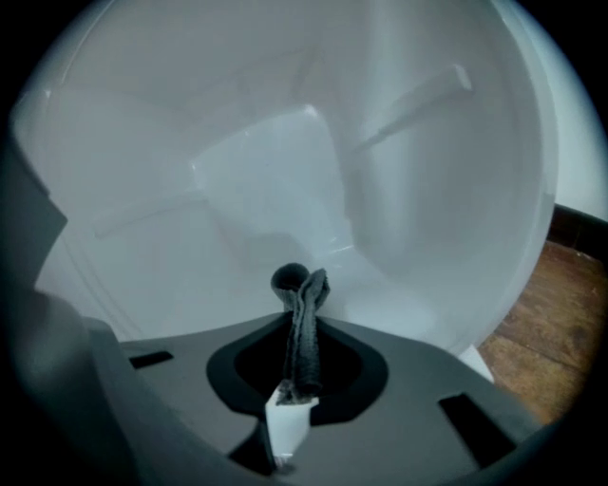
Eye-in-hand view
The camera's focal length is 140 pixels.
Operator: Which one's further back, the surface at [321, 227] or the dark grey cloth @ [301, 327]?
a: the surface at [321, 227] b: the dark grey cloth @ [301, 327]
Robot: a: the surface at [321, 227]
Operator: Estimate the distance from the camera to the white inner walls @ [284, 180].
a: 0.28 m b: 0.09 m c: 0.16 m d: 0.05 m
Robot: c: 0.16 m
Operator: At what distance from the camera does the surface at [196, 202] appear?
a: 0.26 m b: 0.06 m c: 0.16 m d: 0.10 m
Robot: c: 0.16 m
Operator: What's the camera's distance to the surface at [264, 118]?
a: 0.19 m b: 0.41 m c: 0.28 m d: 0.13 m
Robot: d: 0.13 m
Operator: what depth is the surface at [360, 209] at
a: 0.02 m b: 0.08 m c: 0.17 m d: 0.04 m
Robot: c: 0.17 m
Operator: What's the range from the camera to the surface at [349, 211]?
a: 0.17 m b: 0.08 m c: 0.04 m
Robot: a: 0.17 m
Operator: Could you tell me how far apart the dark grey cloth @ [301, 327] and the surface at [196, 202] really are?
a: 0.20 m b: 0.34 m c: 0.58 m
Robot: a: 0.20 m
